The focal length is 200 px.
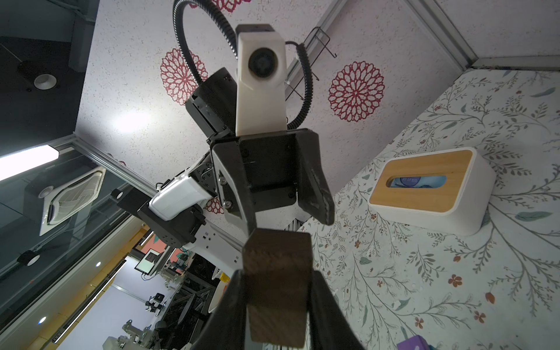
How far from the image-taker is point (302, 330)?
0.084 m

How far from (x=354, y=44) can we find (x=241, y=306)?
67.3 centimetres

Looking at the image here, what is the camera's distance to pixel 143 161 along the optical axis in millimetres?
802

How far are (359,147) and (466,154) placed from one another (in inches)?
15.20

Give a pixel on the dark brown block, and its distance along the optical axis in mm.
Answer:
(277,288), 80 mm

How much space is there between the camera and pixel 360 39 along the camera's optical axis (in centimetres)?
56.2

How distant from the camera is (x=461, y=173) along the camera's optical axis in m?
0.307

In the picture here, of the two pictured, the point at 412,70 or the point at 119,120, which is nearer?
the point at 412,70

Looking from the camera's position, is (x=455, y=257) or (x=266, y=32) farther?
(x=455, y=257)

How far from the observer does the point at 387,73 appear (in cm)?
59.4

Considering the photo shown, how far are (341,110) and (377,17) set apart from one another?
0.805 ft

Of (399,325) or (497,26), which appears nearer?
(399,325)

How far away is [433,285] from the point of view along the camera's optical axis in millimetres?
306

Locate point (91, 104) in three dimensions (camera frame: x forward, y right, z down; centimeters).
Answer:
(72.3, -69.4, -22.8)

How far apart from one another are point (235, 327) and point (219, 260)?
0.483 metres

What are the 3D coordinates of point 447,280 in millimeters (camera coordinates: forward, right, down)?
(295, 256, 157)

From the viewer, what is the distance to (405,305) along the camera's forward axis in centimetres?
32.2

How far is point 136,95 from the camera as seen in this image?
0.690 m
